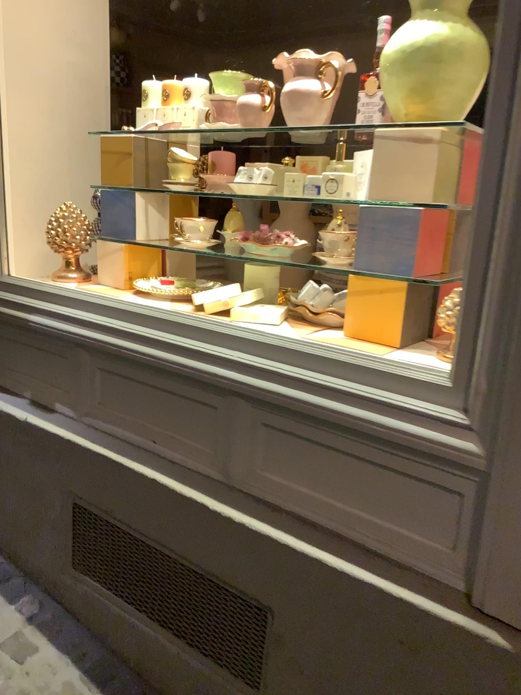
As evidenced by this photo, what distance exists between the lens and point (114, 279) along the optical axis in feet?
5.88

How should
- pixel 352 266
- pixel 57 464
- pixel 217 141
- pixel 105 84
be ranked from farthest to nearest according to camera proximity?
1. pixel 105 84
2. pixel 217 141
3. pixel 57 464
4. pixel 352 266

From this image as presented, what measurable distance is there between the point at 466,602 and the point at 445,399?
0.33 m

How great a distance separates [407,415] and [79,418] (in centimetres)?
94

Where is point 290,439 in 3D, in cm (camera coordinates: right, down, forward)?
(6, 20, 115)

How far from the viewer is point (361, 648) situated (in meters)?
1.03

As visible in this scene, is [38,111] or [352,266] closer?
[352,266]

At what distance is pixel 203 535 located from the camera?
124 cm

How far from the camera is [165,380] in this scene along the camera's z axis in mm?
1340

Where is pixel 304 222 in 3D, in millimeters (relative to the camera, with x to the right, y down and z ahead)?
(160, -422, 2080)

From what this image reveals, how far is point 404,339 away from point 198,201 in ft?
2.99

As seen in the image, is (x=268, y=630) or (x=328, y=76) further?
(x=328, y=76)

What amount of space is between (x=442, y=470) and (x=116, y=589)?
959 mm

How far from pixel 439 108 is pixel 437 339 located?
18.8 inches

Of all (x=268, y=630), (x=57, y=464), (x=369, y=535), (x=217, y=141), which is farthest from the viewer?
(x=217, y=141)

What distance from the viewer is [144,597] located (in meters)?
1.43

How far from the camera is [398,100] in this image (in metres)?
1.20

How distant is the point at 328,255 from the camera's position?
187 centimetres

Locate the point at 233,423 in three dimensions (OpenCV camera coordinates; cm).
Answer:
(-6, 18, 123)

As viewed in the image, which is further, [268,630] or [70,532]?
[70,532]

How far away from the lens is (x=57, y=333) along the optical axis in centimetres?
156

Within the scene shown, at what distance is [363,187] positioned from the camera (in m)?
1.36

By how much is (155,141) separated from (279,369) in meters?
0.88
